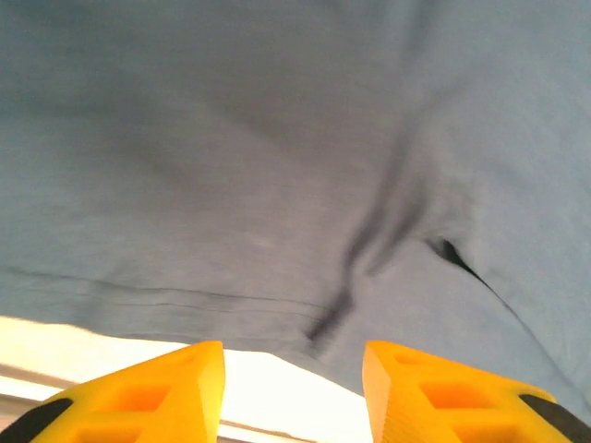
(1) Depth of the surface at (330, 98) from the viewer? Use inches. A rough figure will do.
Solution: The surface at (330, 98) sits about 5 in away.
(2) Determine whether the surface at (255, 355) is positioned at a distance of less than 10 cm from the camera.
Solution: No
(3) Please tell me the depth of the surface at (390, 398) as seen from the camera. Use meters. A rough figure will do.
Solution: Its depth is about 0.07 m.
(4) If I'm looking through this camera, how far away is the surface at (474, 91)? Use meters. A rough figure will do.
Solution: It's roughly 0.15 m from the lens.
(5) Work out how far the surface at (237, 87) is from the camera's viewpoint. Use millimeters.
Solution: 126 mm.
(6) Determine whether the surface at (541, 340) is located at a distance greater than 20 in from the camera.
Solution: No
